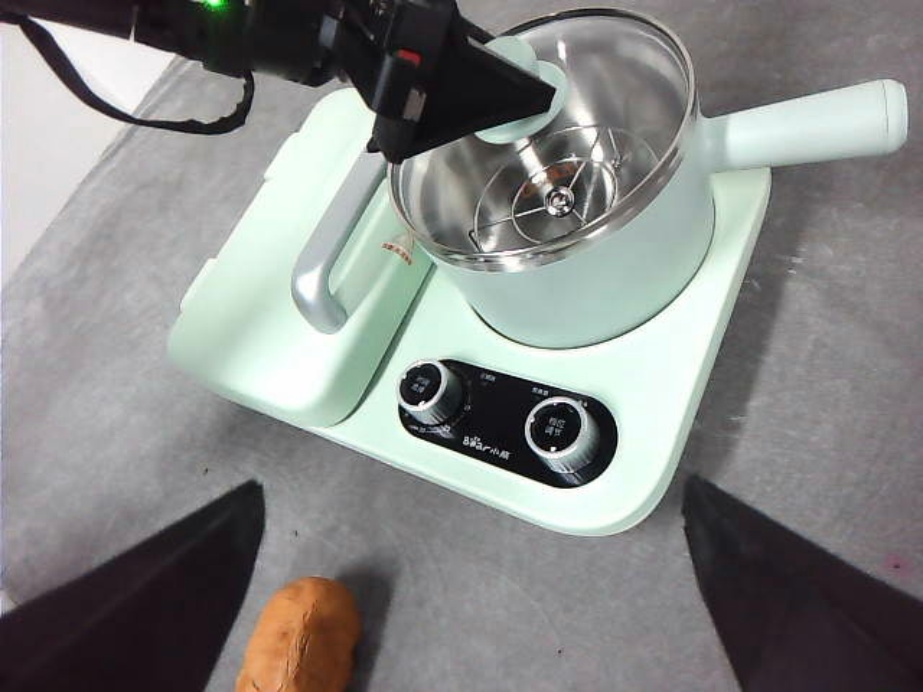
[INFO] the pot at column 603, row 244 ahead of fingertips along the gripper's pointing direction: 178 mm
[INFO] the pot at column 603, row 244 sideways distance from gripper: right: 57 mm
